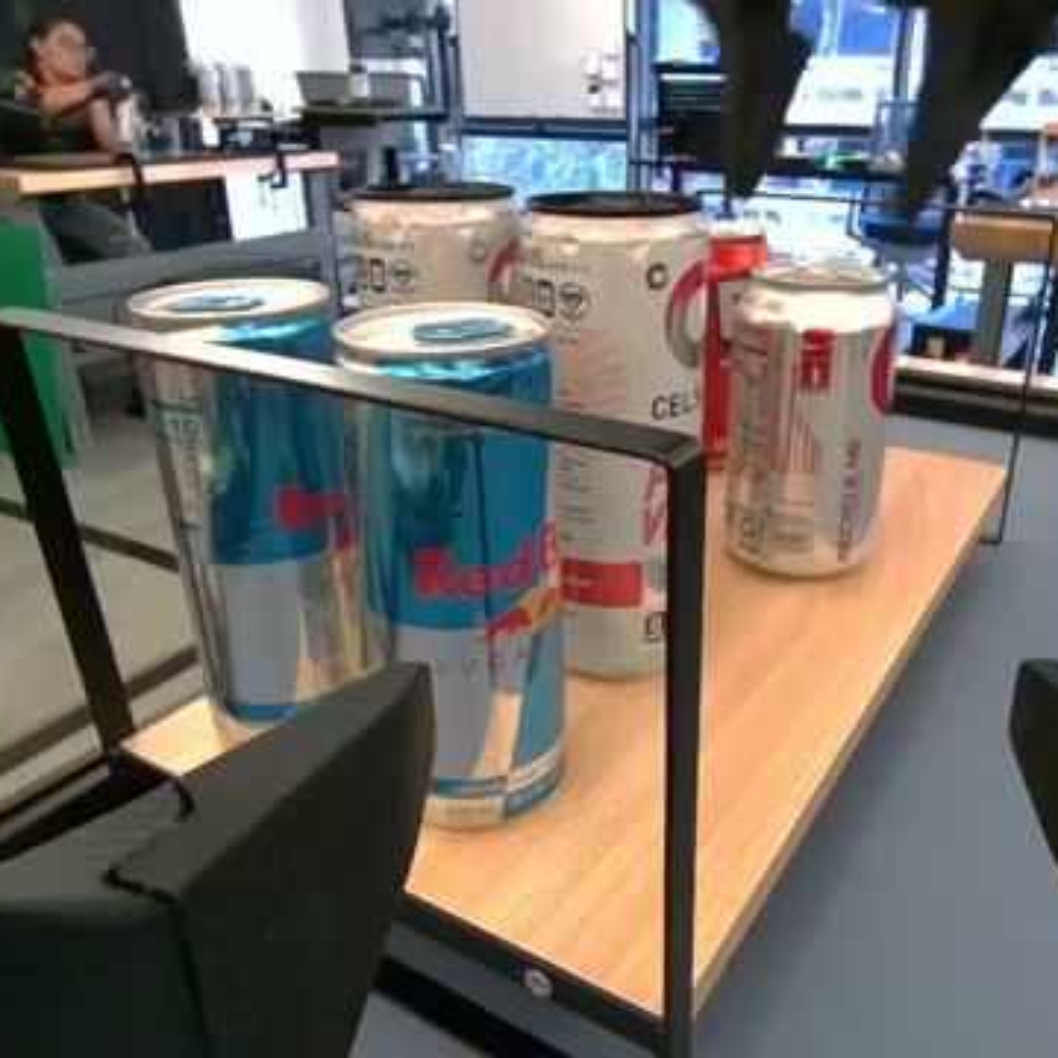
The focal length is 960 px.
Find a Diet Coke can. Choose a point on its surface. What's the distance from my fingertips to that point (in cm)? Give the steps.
Where the fingertips would meet: at (723, 707), depth ≈ 11.0 cm
Diet Coke can: at (812, 357), depth ≈ 35.7 cm
Ahead = object depth - fingertip depth = 35.7 - 11.0 = 24.7 cm
Right of the fingertips ≈ 5.6 cm
Down from the fingertips ≈ -8.8 cm
Distance = √(ahead² + right² + down²) = √(24.7² + 5.6² + (-8.8)²) = 26.8 cm
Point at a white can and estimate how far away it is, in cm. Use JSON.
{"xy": [609, 277], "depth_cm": 26.9}
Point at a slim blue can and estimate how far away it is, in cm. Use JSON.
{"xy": [454, 474], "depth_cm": 21.8}
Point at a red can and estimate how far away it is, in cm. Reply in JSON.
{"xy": [747, 239], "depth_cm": 47.3}
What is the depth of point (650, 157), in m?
4.301
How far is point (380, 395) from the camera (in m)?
0.175
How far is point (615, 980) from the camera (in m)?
0.219
